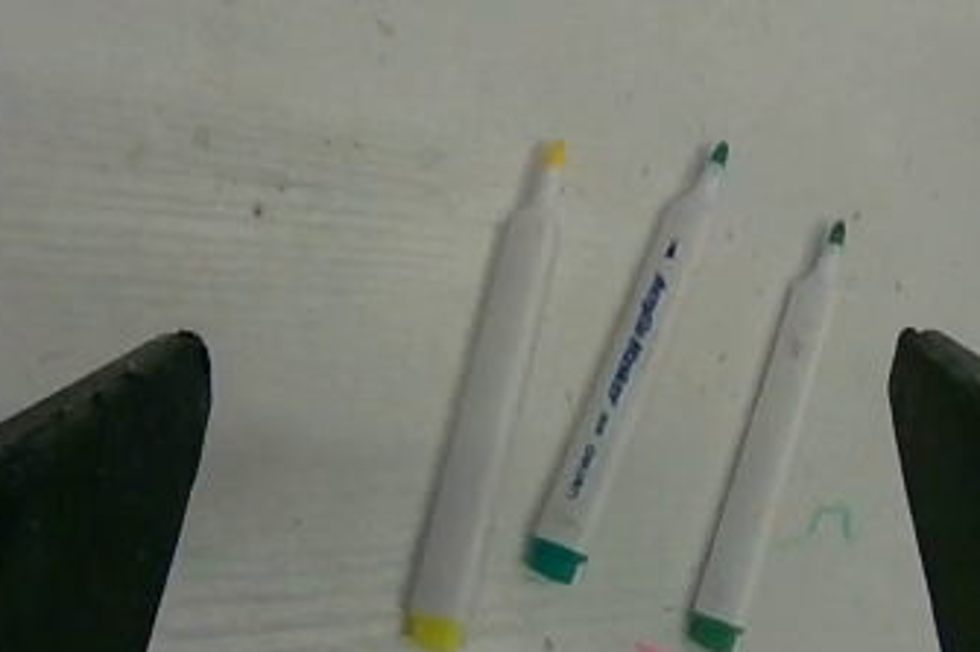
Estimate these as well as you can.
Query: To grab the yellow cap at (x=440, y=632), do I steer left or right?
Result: Left.
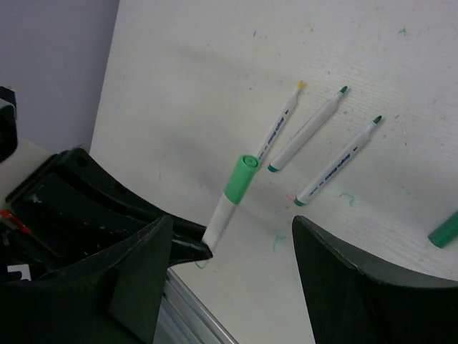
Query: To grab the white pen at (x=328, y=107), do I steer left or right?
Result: Right.
